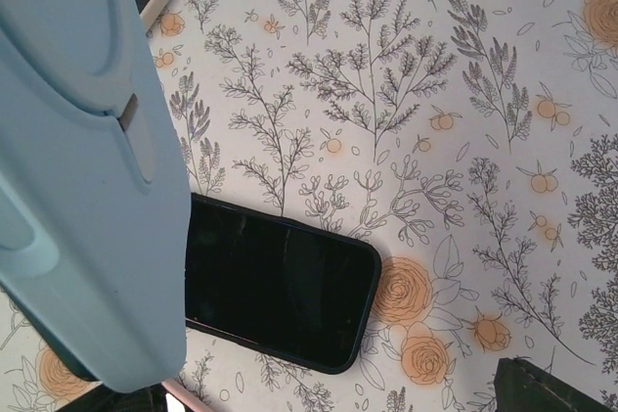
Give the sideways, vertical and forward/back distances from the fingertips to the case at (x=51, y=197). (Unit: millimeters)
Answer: 37 millimetres to the left, 53 millimetres up, 21 millimetres back
